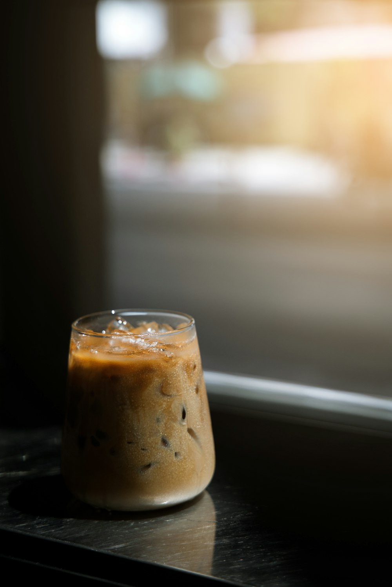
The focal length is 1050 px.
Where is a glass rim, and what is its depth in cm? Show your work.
Position in the image: (132, 313)
Endpoints: (71, 325), (193, 320)
Span in pixels = sqrt((193 - 71)**2 + (325 - 320)**2) = 122 px
Real span ~ 6.8 cm
Depth = focal length * real span / span in pixels = 1050 * 6.8 / 122 = 58.5 cm
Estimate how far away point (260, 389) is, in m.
0.754
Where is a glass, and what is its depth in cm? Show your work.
Position in the image: (136, 412)
Endpoints: (134, 310), (139, 509)
Span in pixels = sqrt((139 - 134)**2 + (509 - 310)**2) = 199 px
Real span ~ 10.2 cm
Depth = focal length * real span / span in pixels = 1050 * 10.2 / 199 = 53.8 cm
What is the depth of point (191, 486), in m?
0.549
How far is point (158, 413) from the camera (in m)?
0.536
